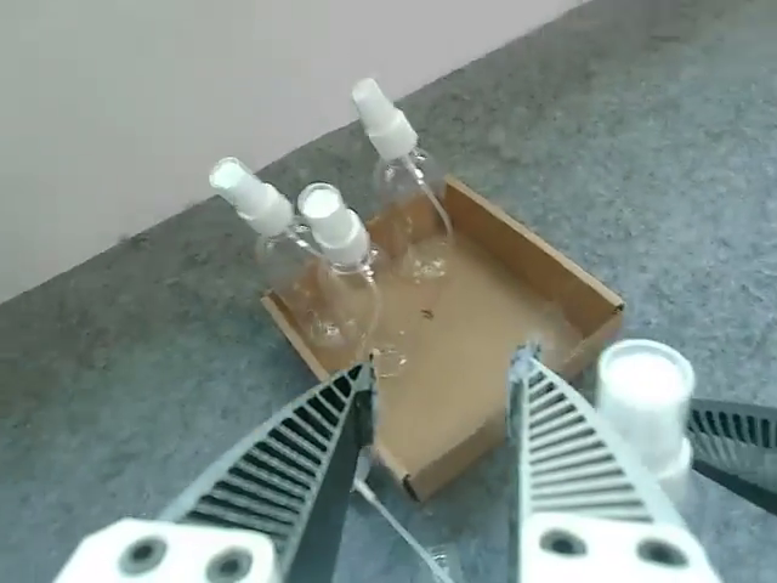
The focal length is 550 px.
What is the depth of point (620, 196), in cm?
38.7
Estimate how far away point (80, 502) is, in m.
0.334
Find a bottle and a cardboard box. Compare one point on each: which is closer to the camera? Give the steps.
Bottle: at (408, 176), depth ≈ 31.1 cm
Cardboard box: at (514, 290), depth ≈ 35.7 cm
Comparison: 31.1 < 35.7
Closer to the camera: bottle
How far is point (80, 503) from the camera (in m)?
0.333
